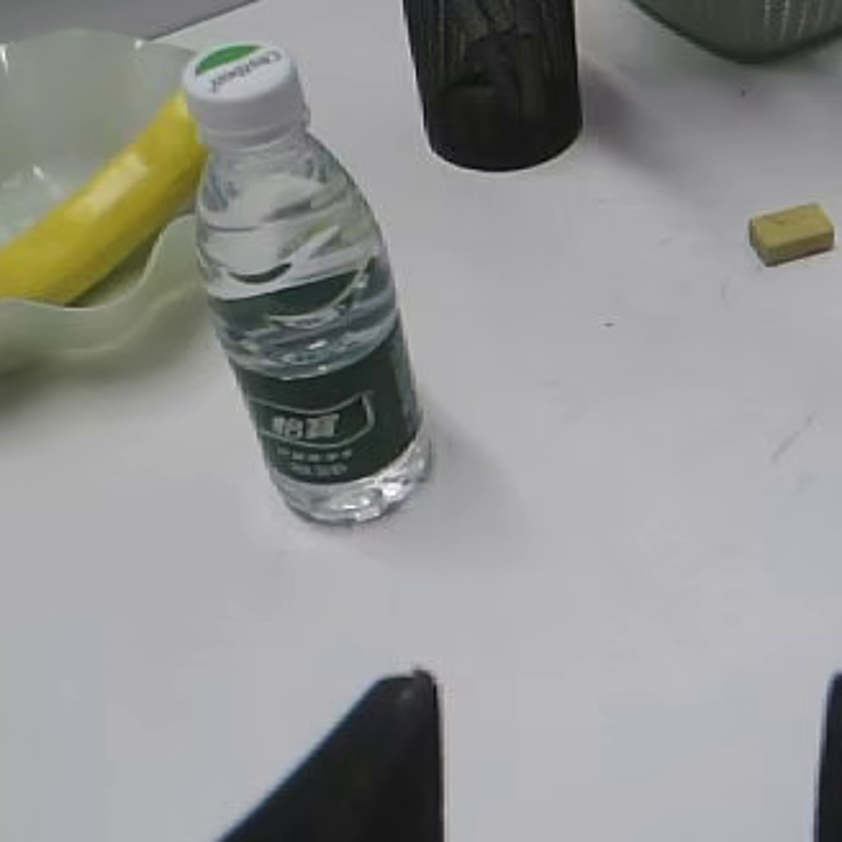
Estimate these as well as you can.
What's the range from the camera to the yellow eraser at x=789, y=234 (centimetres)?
53.6 centimetres
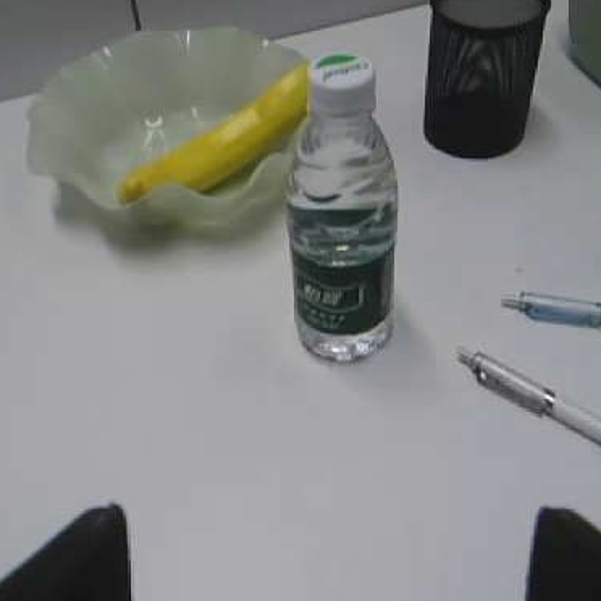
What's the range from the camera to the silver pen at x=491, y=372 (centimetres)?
44.4 centimetres
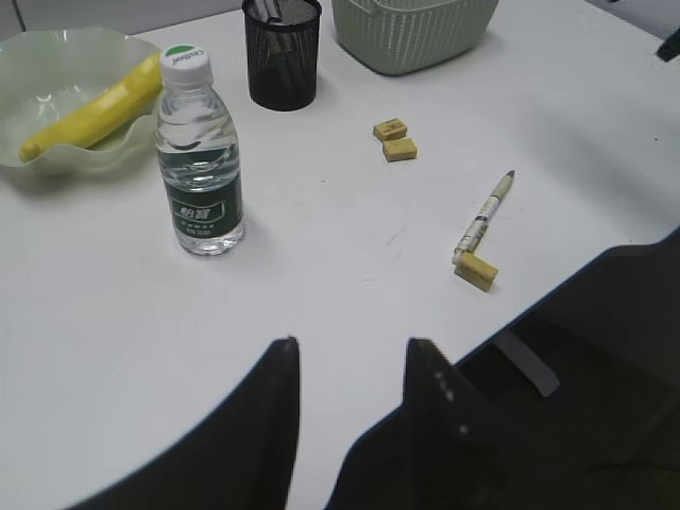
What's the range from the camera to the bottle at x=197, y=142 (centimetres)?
35.2 centimetres
